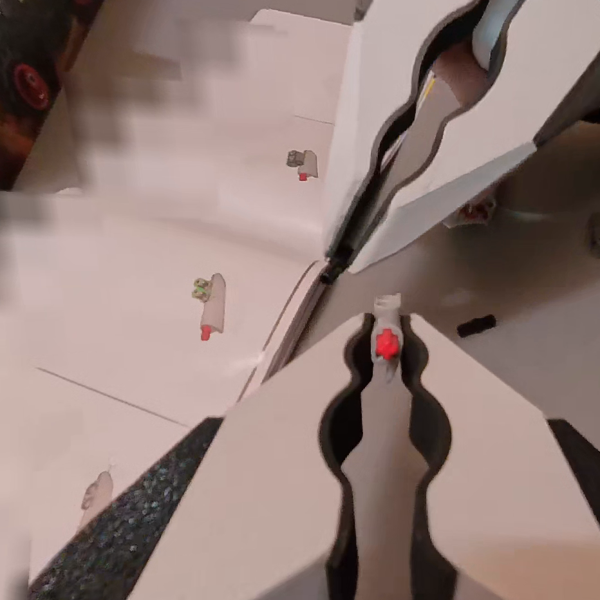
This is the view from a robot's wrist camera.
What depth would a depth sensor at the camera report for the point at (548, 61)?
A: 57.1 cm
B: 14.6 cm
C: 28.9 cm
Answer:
B: 14.6 cm
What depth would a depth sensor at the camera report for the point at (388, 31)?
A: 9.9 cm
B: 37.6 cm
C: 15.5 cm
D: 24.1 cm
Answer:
C: 15.5 cm
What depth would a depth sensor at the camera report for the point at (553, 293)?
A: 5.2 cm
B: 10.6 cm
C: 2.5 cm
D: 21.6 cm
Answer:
D: 21.6 cm
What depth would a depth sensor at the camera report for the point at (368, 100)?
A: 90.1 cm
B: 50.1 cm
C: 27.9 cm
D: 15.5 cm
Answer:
D: 15.5 cm
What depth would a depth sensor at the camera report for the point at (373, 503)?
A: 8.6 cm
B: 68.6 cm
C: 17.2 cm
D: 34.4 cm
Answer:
C: 17.2 cm
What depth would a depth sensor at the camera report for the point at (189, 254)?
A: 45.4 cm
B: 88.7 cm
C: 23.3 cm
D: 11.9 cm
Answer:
C: 23.3 cm
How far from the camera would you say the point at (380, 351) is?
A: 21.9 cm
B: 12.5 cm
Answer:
B: 12.5 cm
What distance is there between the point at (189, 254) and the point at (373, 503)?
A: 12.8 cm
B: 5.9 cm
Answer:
A: 12.8 cm
